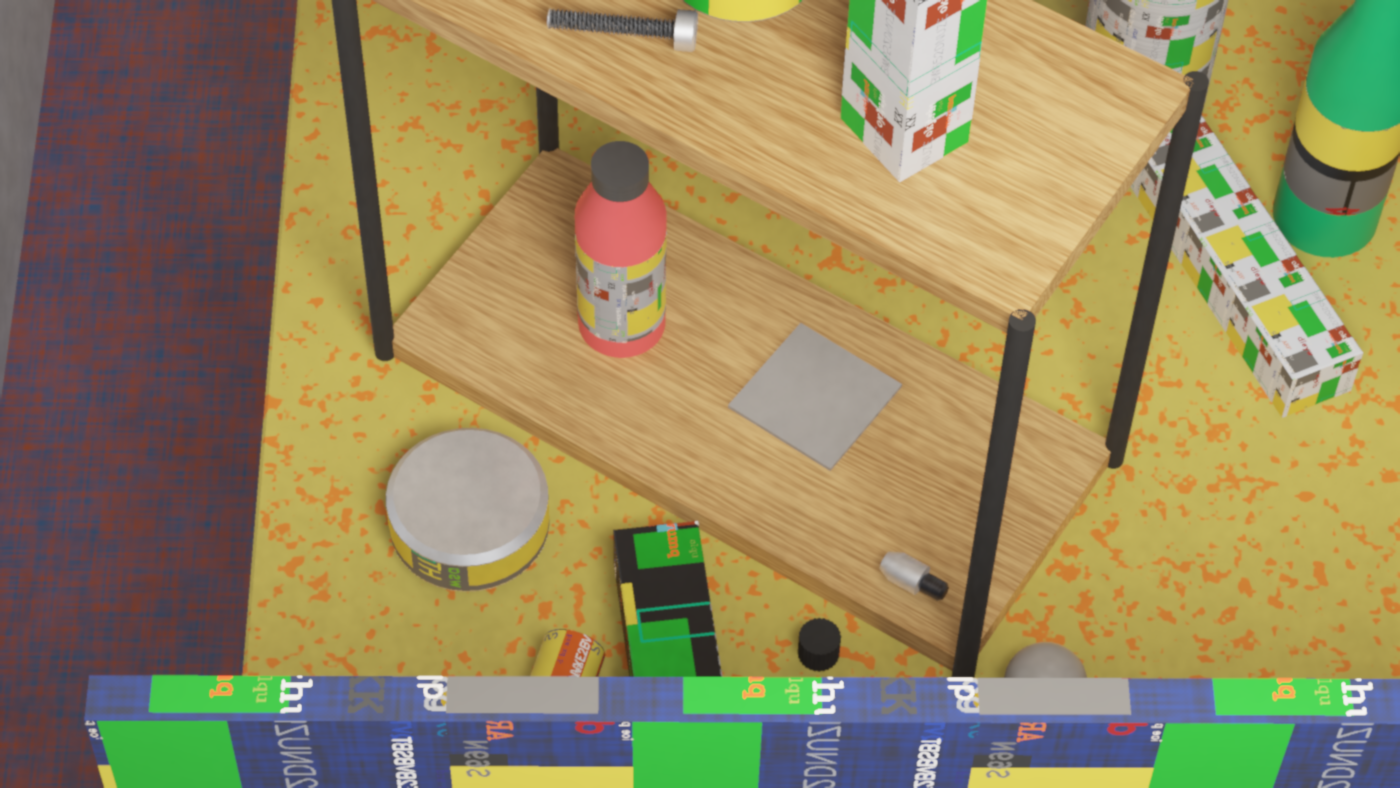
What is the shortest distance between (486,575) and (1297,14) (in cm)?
61.5

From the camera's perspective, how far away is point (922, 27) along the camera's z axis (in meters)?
1.393

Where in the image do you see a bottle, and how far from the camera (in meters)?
[620,254], 1.719 meters

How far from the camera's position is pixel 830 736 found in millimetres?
1306

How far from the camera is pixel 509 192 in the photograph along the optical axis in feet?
6.103

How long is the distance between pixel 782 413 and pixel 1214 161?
291mm

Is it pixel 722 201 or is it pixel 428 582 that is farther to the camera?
pixel 722 201

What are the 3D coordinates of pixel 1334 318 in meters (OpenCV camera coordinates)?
(0.344, -0.041, 1.792)

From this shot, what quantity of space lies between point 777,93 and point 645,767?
1.128 ft

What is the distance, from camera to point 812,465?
176.3cm

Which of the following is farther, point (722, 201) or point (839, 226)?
point (722, 201)

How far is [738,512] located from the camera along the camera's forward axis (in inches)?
68.74

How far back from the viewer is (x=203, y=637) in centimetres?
252.7

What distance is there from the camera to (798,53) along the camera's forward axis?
1520 mm

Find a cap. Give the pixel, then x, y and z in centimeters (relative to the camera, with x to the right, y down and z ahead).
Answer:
(819, 644), at (6.2, 12.9, 170.0)

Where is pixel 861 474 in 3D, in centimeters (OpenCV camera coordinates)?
(8.6, 4.3, 176.0)

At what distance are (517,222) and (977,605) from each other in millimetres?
378

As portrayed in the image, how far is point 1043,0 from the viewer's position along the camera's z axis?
1964mm

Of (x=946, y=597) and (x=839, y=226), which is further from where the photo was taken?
(x=946, y=597)
